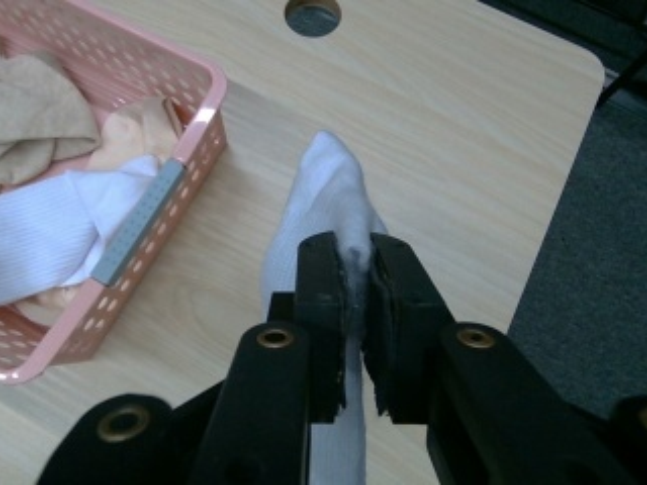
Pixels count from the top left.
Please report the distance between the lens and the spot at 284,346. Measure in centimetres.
approximately 7.0 cm
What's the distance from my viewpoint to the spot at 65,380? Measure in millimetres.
approximately 292 mm
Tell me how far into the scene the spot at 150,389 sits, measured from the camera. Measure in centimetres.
approximately 29.5 cm
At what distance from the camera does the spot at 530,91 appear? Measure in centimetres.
approximately 37.3 cm
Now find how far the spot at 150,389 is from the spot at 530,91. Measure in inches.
approximately 14.9 in
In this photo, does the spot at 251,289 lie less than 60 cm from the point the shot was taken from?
yes
